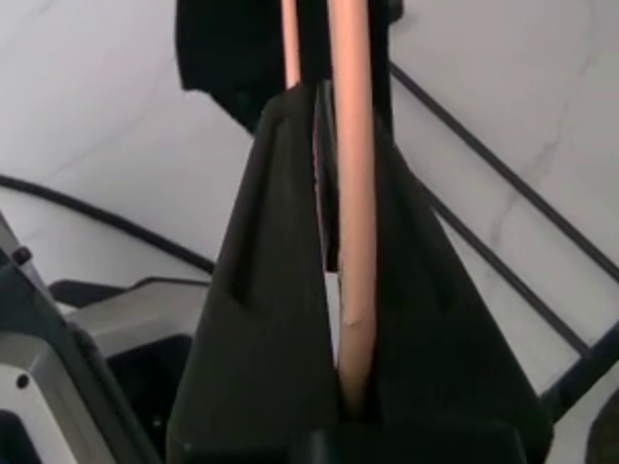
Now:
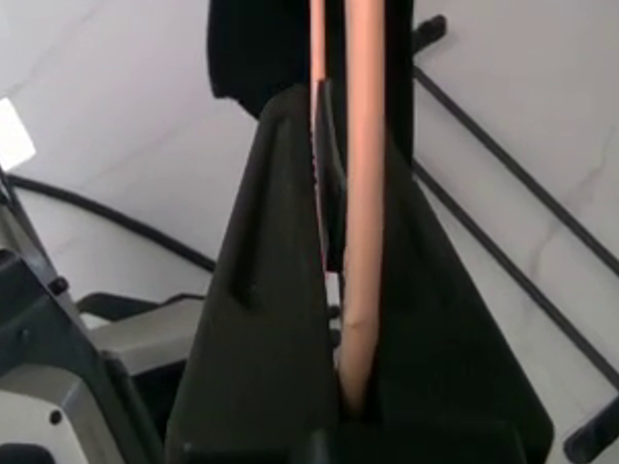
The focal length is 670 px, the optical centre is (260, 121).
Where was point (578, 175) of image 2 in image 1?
[535, 148]
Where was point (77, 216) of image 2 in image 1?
[42, 208]
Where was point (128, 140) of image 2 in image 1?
[90, 130]
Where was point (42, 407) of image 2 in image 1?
[8, 372]
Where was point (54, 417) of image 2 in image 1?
[21, 382]
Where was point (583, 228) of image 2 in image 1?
[541, 200]
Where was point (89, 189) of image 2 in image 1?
[54, 181]
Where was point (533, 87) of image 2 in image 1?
[489, 65]
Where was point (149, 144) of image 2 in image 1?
[111, 133]
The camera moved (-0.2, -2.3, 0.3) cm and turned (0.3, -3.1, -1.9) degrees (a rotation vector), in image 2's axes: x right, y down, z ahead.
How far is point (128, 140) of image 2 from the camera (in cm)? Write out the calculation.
In image 1: (90, 130)
Lens distortion: small
Without the rotation = (90, 130) rotated by (-0.3, 3.1, 1.9) degrees = (128, 128)
Disparity in y = 128 - 140 = -12 px
Pixels from centre = 128 - 121 = 7 px
Depth = (focal length * move down - pixels from centre * move ahead) / disparity = (670 * (-2.3) - 7 * 0.3) / (-12) = (-1541 - 2.1) / (-12) = -1543.1 / (-12) = 128.6 cm
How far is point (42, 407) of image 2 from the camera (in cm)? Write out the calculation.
In image 1: (8, 372)
Lens distortion: small
Without the rotation = (8, 372) rotated by (-0.3, 3.1, 1.9) degrees = (40, 363)
Disparity in y = 363 - 407 = -44 px
Pixels from centre = 363 - 121 = 242 px
Depth = (focal length * move down - pixels from centre * move ahead) / disparity = (670 * (-2.3) - 242 * 0.3) / (-44) = (-1541 - 72.6) / (-44) = -1613.6 / (-44) = 36.7 cm
